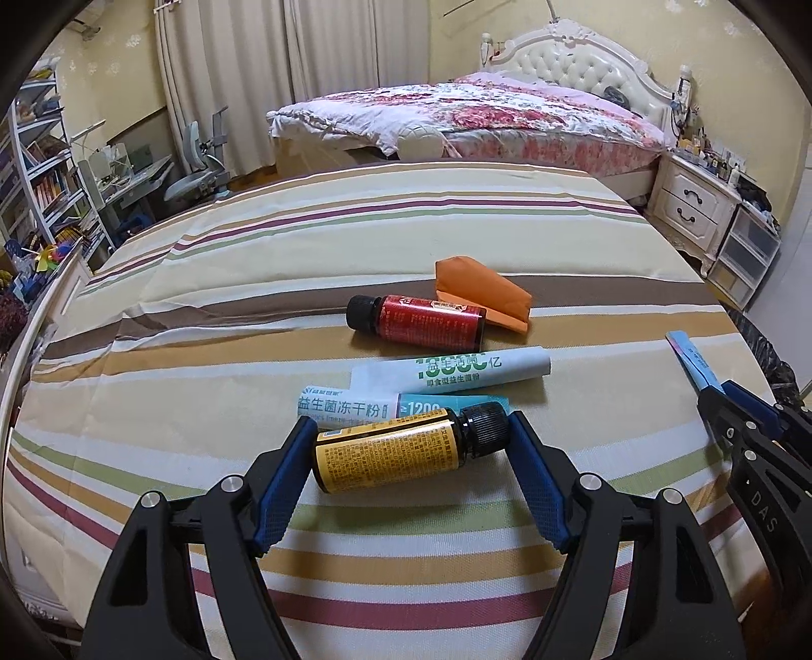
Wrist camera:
- With one ping from a sonar on the camera, would it pick up the echo off the red-labelled bottle at <416, 323> before the one off the yellow-labelled bottle at <386, 450>?
- no
- Viewing this photo on a small screen that starts at the top and scrolls down, which of the red-labelled bottle at <416, 323> or the yellow-labelled bottle at <386, 450> comes into view first?
- the red-labelled bottle
